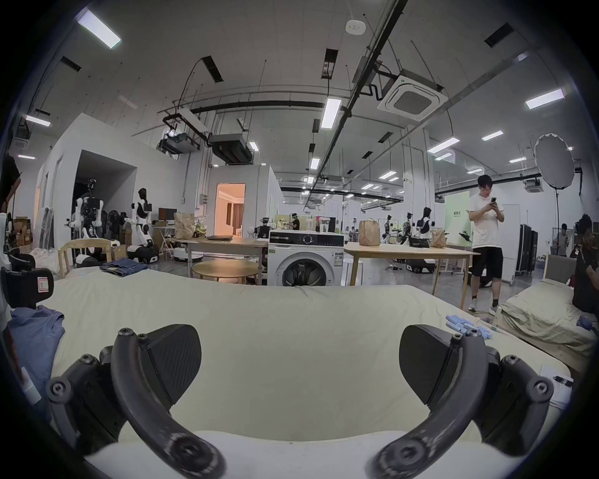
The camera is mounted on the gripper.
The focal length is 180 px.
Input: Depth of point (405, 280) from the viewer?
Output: 303.4 centimetres
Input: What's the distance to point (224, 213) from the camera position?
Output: 648.5 centimetres
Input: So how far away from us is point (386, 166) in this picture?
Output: 720.6 centimetres
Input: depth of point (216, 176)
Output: 585.2 centimetres
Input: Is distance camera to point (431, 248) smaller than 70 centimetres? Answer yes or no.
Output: no
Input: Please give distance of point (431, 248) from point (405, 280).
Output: 160.0 centimetres
